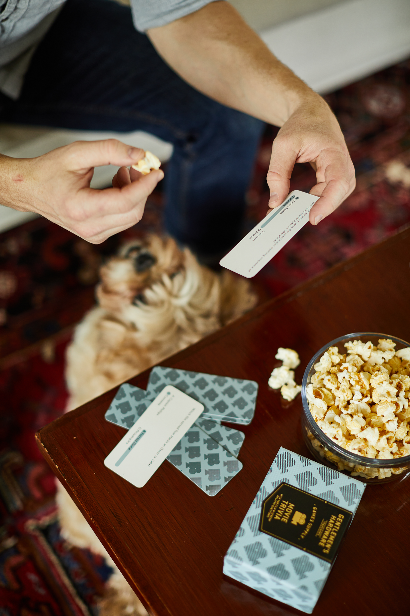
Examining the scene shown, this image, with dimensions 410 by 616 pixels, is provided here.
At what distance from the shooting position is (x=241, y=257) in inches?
24.4

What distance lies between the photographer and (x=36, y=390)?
123cm

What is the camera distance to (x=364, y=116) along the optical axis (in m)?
1.74

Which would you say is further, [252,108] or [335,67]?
[335,67]

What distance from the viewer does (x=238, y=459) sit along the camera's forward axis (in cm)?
65

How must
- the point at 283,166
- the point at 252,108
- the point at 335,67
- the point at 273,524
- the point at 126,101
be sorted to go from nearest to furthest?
the point at 273,524 < the point at 283,166 < the point at 252,108 < the point at 126,101 < the point at 335,67

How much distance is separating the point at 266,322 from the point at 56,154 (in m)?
0.42

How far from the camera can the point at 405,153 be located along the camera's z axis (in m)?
1.65

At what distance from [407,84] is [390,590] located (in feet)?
6.17

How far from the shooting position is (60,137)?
1242 mm

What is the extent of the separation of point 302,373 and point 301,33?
4.27 ft

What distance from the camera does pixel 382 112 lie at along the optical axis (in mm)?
1748

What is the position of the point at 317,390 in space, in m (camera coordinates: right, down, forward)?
(0.15, 0.11, 0.60)

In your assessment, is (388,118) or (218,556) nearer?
(218,556)

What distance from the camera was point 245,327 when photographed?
2.56 feet

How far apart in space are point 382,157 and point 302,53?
454 mm

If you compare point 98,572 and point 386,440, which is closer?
point 386,440

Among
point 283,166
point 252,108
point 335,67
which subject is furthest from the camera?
point 335,67

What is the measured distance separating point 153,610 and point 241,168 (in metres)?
1.03

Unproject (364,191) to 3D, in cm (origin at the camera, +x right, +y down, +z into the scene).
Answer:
(54, -40, 157)

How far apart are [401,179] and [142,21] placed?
1038 millimetres

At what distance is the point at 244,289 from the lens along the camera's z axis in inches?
44.1

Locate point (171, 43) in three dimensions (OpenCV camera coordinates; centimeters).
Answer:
(-7, -57, 99)
